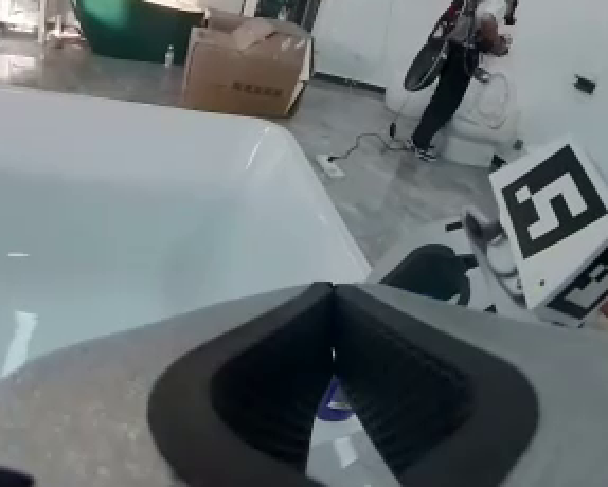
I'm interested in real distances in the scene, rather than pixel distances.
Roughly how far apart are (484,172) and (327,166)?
164.8 centimetres

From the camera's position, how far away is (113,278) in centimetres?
88.4

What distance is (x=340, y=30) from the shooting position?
3224 millimetres

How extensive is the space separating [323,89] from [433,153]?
1.478 meters

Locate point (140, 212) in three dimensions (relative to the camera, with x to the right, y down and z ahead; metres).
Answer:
(-0.442, -0.063, 0.838)

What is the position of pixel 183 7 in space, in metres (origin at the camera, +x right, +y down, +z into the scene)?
(-1.134, -1.973, 2.198)

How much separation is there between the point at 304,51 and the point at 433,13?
8.806 ft

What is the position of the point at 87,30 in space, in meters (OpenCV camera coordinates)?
(-1.926, -1.640, 2.047)

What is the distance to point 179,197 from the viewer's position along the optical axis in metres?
0.818

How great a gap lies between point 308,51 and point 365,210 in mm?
1223

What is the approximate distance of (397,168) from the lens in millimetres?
2194

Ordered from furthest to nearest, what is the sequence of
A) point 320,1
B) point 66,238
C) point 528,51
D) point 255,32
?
point 320,1, point 528,51, point 255,32, point 66,238

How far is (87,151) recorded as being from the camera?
2.358ft

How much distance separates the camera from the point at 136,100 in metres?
1.866

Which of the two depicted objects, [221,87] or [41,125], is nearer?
[41,125]

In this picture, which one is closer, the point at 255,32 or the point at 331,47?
the point at 255,32

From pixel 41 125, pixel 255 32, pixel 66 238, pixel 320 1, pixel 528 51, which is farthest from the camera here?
pixel 320 1

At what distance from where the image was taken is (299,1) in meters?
2.977

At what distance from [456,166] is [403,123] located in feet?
2.716

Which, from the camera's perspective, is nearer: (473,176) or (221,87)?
(221,87)

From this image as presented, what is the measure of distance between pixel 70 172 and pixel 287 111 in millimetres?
1780

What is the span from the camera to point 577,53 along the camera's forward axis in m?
1.870

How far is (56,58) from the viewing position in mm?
1966
